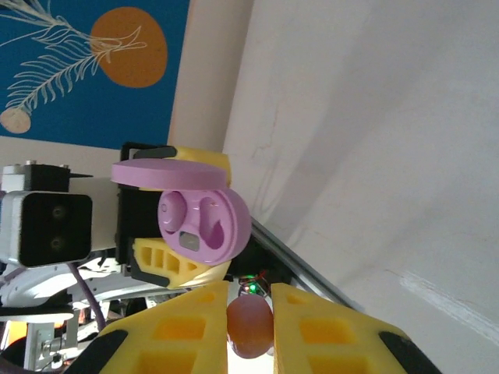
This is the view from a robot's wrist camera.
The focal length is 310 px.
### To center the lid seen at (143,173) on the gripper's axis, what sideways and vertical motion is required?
Left: 4.4 centimeters, up: 2.2 centimeters.

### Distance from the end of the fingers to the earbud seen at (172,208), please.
Approx. 7.8 centimeters.

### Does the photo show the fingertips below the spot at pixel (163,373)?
No.

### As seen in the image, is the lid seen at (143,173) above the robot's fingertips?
Yes.

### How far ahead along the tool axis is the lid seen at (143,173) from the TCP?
Approx. 4.3 centimeters.

